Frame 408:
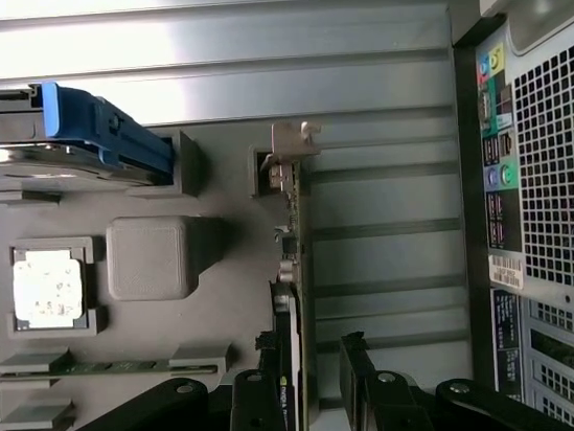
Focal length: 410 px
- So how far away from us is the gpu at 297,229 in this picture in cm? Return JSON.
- {"estimate_cm": 20.3}
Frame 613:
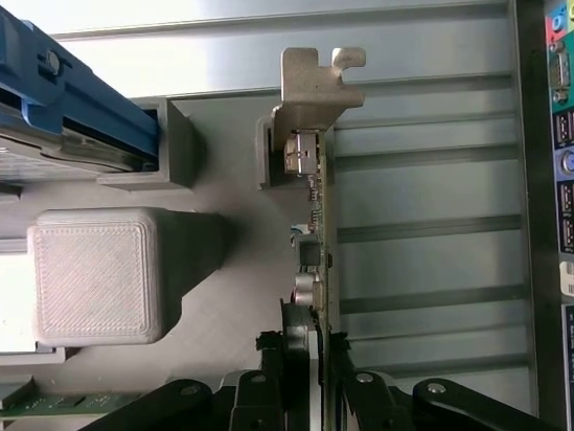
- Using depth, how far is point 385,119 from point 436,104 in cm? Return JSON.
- {"estimate_cm": 3.0}
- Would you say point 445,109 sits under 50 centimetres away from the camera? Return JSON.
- {"estimate": true}
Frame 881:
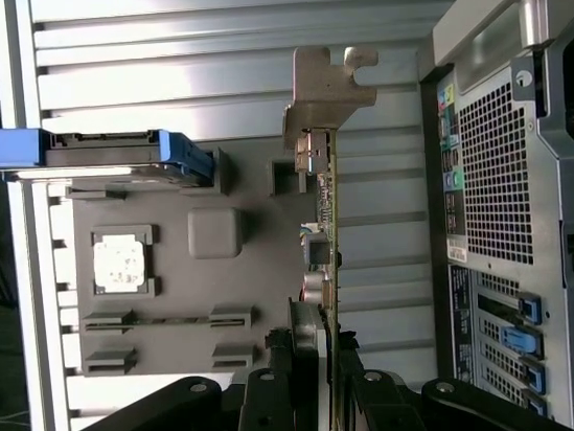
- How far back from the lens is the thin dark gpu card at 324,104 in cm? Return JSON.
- {"estimate_cm": 12.5}
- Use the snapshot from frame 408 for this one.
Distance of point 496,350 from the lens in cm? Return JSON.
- {"estimate_cm": 27.1}
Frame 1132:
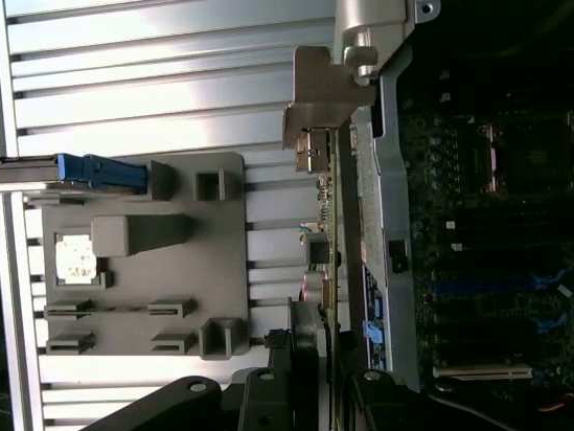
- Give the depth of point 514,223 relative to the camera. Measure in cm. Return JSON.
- {"estimate_cm": 37.9}
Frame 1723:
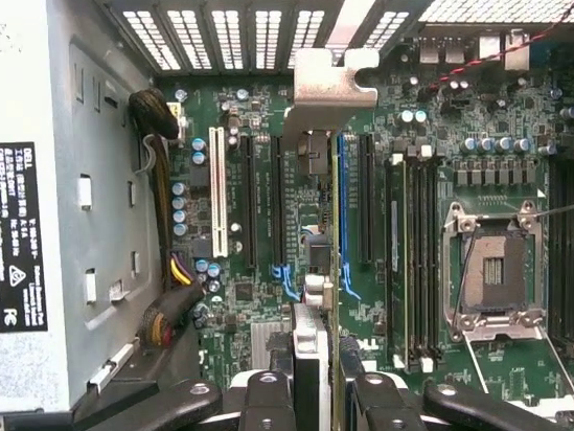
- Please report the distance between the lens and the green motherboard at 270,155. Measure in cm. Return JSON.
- {"estimate_cm": 28.8}
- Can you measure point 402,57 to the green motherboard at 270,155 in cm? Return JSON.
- {"estimate_cm": 11.2}
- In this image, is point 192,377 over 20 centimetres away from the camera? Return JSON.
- {"estimate": true}
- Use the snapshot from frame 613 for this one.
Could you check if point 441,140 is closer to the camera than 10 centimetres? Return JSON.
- {"estimate": false}
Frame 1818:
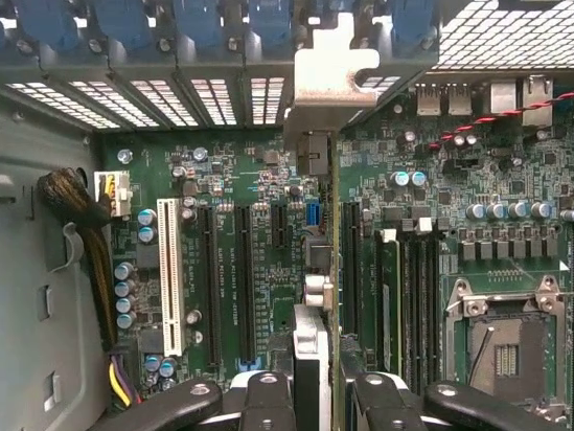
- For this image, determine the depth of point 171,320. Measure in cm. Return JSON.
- {"estimate_cm": 22.2}
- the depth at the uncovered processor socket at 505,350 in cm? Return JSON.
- {"estimate_cm": 24.7}
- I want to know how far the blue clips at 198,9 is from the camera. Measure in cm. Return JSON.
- {"estimate_cm": 11.1}
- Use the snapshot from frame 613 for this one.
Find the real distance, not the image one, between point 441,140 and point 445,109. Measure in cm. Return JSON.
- {"estimate_cm": 1.7}
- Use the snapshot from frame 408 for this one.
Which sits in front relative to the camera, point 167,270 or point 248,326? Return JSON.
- {"estimate": "point 167,270"}
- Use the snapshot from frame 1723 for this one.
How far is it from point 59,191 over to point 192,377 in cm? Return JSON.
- {"estimate_cm": 14.2}
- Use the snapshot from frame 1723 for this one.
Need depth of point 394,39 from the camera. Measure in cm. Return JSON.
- {"estimate_cm": 23.0}
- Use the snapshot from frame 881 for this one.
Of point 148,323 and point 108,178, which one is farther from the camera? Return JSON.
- {"estimate": "point 148,323"}
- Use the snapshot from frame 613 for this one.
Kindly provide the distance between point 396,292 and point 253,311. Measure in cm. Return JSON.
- {"estimate_cm": 8.0}
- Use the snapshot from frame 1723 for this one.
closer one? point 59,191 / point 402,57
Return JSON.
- {"estimate": "point 59,191"}
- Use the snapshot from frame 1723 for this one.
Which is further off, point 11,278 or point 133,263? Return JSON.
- {"estimate": "point 133,263"}
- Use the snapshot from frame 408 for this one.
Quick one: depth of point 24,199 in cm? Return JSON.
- {"estimate_cm": 24.8}
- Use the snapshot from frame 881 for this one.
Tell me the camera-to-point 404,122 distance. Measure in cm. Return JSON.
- {"estimate_cm": 37.5}
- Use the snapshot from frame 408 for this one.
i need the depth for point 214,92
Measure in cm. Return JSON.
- {"estimate_cm": 28.5}
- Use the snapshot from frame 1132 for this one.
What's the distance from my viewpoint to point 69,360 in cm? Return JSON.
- {"estimate_cm": 44.6}
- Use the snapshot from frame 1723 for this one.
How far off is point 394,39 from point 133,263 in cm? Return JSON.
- {"estimate_cm": 19.0}
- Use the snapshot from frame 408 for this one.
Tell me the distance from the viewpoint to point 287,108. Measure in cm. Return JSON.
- {"estimate_cm": 28.5}
